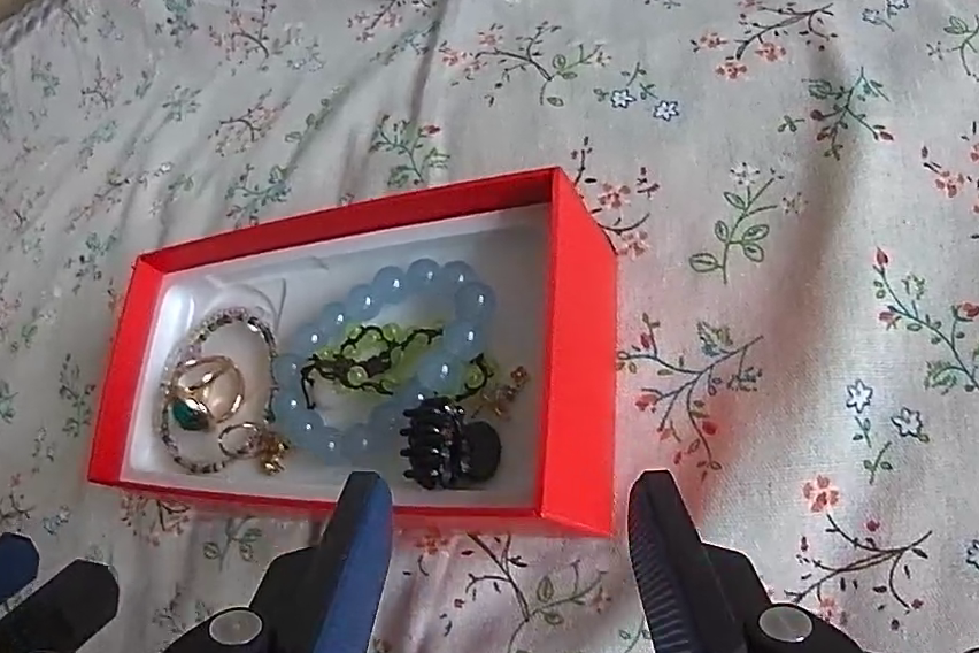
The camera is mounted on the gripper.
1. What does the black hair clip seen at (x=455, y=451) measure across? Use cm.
around 2.5 centimetres
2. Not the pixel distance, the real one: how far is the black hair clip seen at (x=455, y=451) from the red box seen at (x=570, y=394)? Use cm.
around 3.3 centimetres
